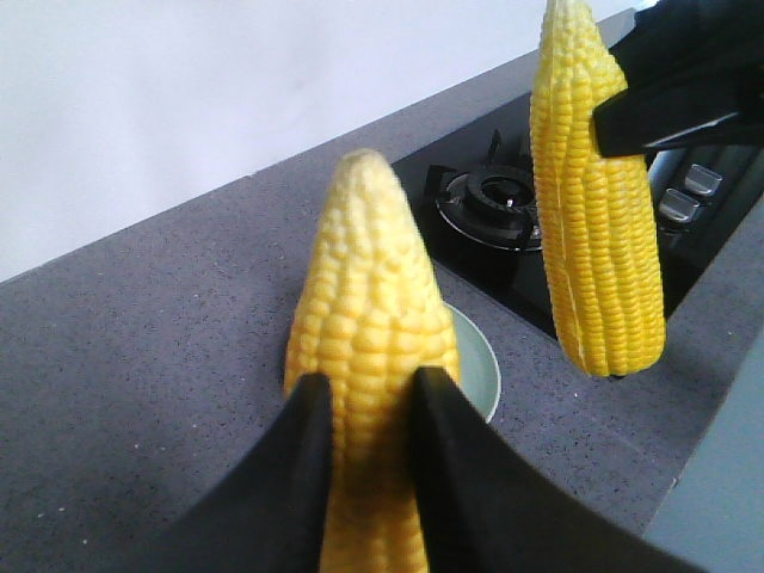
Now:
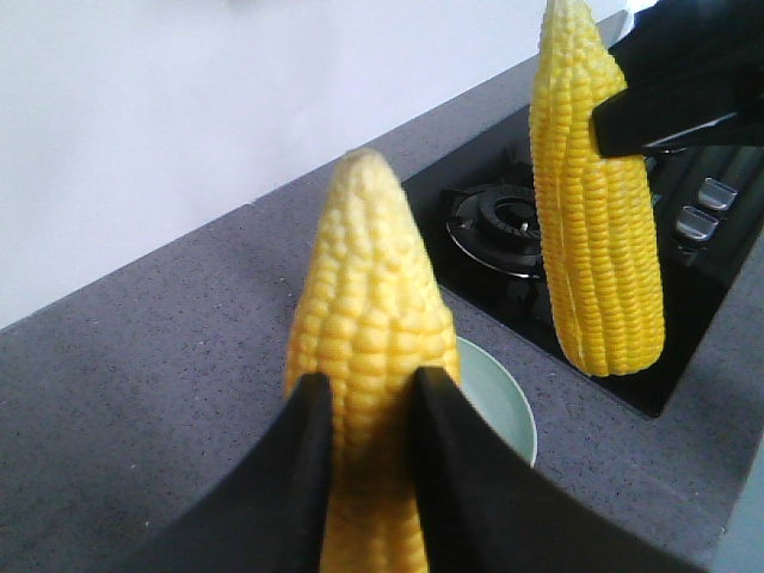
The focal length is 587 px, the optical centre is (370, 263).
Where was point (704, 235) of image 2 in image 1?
[686, 217]
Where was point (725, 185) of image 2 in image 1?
[710, 171]
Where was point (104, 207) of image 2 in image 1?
[112, 169]
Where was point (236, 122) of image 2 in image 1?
[239, 97]
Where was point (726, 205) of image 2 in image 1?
[711, 191]
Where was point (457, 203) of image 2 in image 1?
[447, 180]
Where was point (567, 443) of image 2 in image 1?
[532, 397]
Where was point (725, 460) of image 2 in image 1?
[684, 419]
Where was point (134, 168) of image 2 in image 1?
[140, 135]
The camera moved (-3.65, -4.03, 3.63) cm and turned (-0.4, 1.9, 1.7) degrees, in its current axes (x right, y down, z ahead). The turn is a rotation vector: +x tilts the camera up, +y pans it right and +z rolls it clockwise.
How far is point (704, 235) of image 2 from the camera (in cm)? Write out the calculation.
Same point in image 1: (686, 217)
Lens distortion: small
With the camera's turn undone = (686, 217) rotated by (0.4, -1.9, -1.7) degrees = (660, 205)
Parallax in x = 660 - 704 = -44 px
Pixels from centre = 660 - 370 = 290 px
Depth = (focal length * move right - pixels from centre * move ahead) / parallax = (587 * (-3.65) - 290 * 3.63) / (-44) = (-2142.55 - 1052.7) / (-44) = -3195.25 / (-44) = 72.6 cm
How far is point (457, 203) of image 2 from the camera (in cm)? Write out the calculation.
Same point in image 1: (447, 180)
Lens distortion: small
With the camera's turn undone = (447, 180) rotated by (0.4, -1.9, -1.7) degrees = (425, 174)
Parallax in x = 425 - 457 = -32 px
Pixels from centre = 425 - 370 = 55 px
Depth = (focal length * move right - pixels from centre * move ahead) / parallax = (587 * (-3.65) - 55 * 3.63) / (-32) = (-2142.55 - 199.65) / (-32) = -2342.2 / (-32) = 73.2 cm
